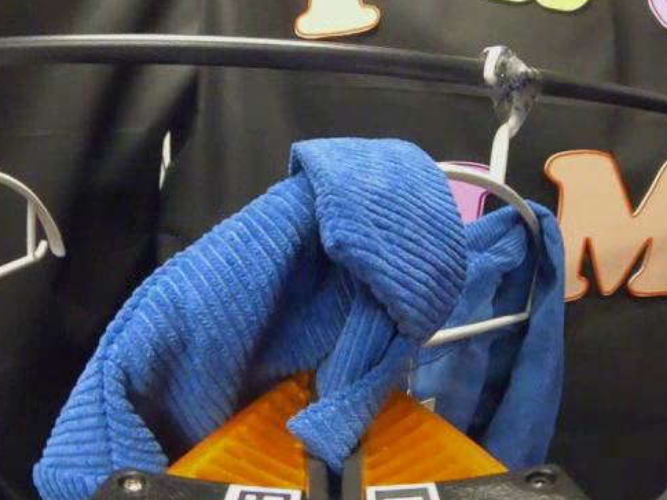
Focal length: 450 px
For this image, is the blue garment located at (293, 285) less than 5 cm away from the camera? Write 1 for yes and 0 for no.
0
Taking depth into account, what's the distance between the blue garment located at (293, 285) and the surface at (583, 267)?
approx. 64.7 cm
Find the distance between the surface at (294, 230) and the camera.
approx. 12.1 cm
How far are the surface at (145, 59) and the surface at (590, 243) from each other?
approx. 66.8 cm
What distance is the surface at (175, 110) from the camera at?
approx. 77.3 cm
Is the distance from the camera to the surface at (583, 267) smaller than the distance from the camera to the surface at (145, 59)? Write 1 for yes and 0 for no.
0
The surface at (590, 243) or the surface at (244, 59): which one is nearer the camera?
the surface at (244, 59)
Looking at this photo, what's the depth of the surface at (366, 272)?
approx. 10.8 cm
